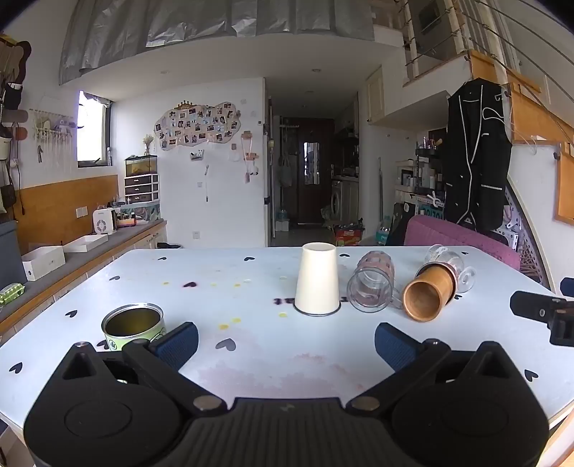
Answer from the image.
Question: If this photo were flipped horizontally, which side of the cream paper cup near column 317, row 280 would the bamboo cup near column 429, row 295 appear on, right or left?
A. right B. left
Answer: B. left

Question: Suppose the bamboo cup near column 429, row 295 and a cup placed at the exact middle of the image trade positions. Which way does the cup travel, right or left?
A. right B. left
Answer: A. right

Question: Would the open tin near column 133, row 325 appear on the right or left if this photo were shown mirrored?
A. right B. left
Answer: A. right

